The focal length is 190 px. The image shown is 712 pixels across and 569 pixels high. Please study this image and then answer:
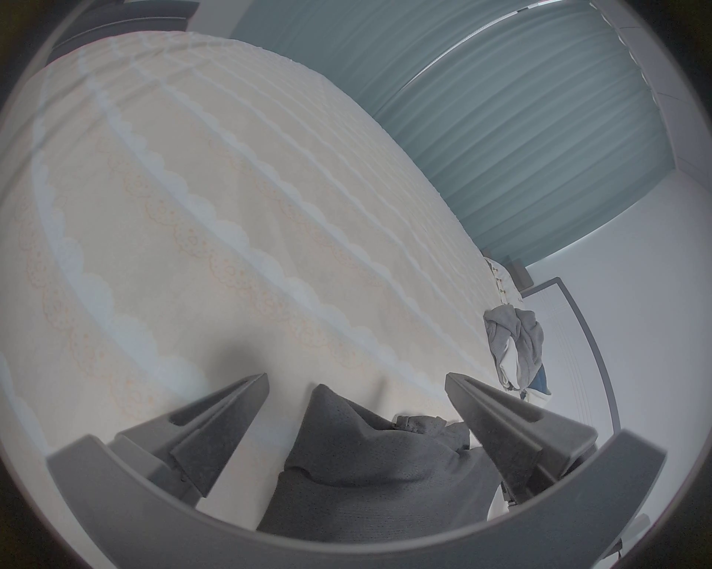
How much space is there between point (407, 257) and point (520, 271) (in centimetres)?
168.5

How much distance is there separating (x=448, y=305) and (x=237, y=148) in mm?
338

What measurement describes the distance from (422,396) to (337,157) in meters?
0.315

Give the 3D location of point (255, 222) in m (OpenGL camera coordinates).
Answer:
(-0.068, 0.043, -0.119)

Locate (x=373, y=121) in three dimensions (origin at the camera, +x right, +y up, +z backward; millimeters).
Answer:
(91, 800, -766)

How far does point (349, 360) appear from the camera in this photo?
124mm

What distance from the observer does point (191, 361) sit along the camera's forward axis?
66mm

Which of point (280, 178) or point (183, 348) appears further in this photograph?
point (280, 178)

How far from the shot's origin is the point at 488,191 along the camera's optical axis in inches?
44.80

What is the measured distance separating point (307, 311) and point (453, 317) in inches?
9.89

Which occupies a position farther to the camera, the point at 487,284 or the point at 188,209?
the point at 487,284

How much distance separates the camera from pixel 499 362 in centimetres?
35.8

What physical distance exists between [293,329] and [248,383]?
0.132 feet

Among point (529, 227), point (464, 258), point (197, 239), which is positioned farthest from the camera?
point (529, 227)

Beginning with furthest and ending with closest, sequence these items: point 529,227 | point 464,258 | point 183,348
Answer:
point 529,227 → point 464,258 → point 183,348

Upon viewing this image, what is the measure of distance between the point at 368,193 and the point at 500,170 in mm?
1397

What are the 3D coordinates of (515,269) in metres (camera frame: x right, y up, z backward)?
(1.349, 0.129, -1.337)

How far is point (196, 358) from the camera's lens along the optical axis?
0.223 feet

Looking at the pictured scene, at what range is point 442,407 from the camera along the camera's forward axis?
0.170 metres

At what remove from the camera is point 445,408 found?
17.4cm

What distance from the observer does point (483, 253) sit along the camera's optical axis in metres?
1.455

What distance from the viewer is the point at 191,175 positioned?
94 mm

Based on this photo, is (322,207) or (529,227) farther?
(529,227)
